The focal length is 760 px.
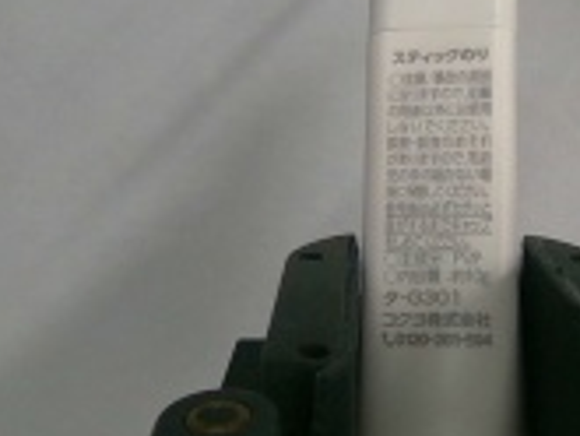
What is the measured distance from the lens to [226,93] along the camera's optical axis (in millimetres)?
152

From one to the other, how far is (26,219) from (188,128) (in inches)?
1.31

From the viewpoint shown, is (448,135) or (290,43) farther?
(290,43)

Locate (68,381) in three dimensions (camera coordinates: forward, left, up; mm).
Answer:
(134, 38, -28)

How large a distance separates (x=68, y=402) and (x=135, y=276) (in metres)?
0.025

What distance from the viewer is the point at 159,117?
0.148 meters

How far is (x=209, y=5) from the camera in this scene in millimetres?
155

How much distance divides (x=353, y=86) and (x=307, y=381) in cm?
9.4

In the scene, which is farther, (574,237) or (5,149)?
(574,237)

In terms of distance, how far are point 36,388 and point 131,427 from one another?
0.017m

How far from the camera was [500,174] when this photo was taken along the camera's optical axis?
0.089 meters

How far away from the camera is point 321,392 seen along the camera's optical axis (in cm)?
7.5

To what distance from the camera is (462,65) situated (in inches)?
3.59

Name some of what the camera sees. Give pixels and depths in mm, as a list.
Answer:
- glue stick [441, 297]: 89 mm

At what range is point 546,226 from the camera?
165 millimetres

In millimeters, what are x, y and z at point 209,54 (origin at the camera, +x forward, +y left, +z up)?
(153, 15, 31)

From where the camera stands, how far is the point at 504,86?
0.296ft

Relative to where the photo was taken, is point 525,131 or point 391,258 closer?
point 391,258
